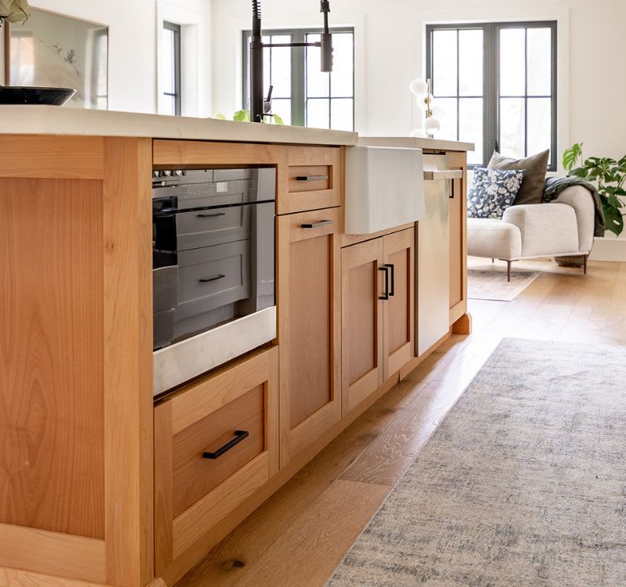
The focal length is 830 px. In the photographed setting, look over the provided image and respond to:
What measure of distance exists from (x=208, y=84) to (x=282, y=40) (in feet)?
2.75

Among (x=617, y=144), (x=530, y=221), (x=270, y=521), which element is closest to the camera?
(x=270, y=521)

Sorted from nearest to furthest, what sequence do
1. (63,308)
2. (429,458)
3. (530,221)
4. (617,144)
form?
(63,308), (429,458), (530,221), (617,144)

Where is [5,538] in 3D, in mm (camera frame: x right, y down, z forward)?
(-552, 441, 1492)

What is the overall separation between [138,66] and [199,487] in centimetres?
593

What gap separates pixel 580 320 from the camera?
4.46 m

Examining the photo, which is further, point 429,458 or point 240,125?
point 429,458

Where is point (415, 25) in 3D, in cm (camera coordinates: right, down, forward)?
(94, -246, 761)

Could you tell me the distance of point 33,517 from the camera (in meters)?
1.48

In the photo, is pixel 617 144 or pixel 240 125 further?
pixel 617 144

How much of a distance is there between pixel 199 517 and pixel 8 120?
824 mm

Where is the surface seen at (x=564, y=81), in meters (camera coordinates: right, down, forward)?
(2.22, -1.87, 7.31)

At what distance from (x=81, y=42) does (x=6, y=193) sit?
5198 millimetres

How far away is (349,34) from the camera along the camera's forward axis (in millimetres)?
7910

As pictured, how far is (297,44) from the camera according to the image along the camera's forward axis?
2.69 meters

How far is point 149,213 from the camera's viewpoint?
1366 mm

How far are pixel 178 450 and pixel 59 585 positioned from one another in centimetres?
30

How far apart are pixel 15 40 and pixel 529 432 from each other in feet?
15.1

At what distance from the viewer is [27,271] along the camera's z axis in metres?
1.43

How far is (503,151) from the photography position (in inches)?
303

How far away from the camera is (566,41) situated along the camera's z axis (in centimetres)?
727

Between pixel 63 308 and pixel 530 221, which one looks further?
pixel 530 221

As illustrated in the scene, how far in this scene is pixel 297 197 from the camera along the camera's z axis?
80.1 inches
